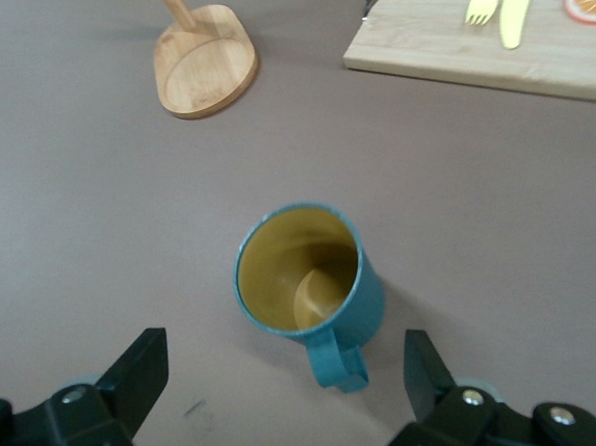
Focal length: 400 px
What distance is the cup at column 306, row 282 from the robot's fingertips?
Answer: 0.167 m.
